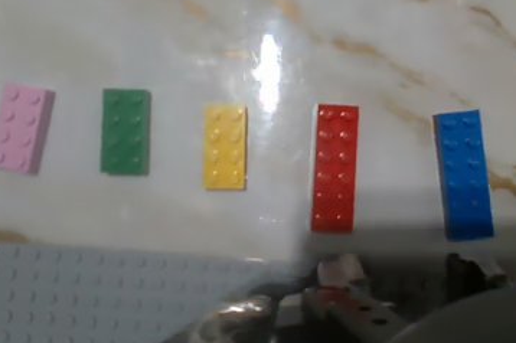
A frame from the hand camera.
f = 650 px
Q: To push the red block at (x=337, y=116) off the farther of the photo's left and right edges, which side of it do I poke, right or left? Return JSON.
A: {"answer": "right"}
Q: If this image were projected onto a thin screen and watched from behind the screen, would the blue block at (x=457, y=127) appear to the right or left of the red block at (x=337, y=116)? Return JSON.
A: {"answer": "left"}
